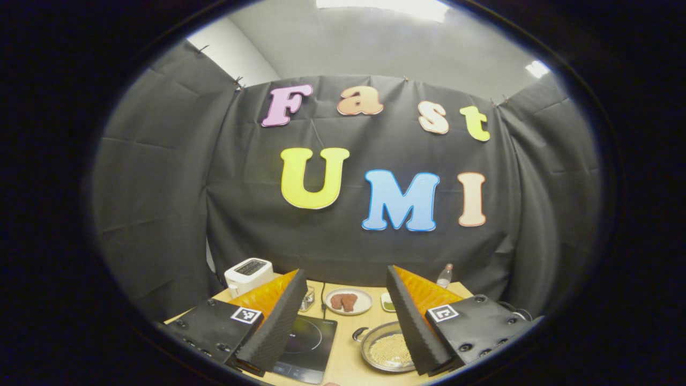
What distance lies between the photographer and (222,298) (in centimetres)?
46.3

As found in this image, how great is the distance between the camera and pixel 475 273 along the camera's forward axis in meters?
0.72

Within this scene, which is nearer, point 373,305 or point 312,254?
point 373,305

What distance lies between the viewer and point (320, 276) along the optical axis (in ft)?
2.72

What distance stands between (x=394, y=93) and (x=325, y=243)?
1.01 metres

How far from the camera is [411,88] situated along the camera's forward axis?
0.78 m

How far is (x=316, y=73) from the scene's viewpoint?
1.79 metres

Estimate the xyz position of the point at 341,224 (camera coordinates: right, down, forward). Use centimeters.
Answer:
(-0.9, 15.2, 80.3)

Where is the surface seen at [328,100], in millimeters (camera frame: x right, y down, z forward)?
(-78, -598, 807)

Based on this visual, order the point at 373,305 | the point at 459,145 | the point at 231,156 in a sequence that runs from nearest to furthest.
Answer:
the point at 373,305, the point at 459,145, the point at 231,156

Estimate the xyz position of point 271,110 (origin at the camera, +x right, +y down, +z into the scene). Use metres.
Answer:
(-0.412, -0.564, 0.821)

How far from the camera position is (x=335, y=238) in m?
0.81

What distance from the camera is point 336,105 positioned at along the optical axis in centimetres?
80.2

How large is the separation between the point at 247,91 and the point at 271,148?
61.1 centimetres

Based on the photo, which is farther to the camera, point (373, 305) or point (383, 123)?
point (383, 123)

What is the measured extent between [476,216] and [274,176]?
3.665 feet

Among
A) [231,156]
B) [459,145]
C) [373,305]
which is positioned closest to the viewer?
[373,305]

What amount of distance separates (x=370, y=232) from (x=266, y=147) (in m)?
0.73

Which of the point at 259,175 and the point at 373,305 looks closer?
the point at 373,305

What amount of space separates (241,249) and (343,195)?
0.71 meters

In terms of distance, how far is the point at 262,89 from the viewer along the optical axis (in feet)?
2.73

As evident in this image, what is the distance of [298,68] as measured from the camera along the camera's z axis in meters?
1.70

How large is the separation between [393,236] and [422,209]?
0.666 ft
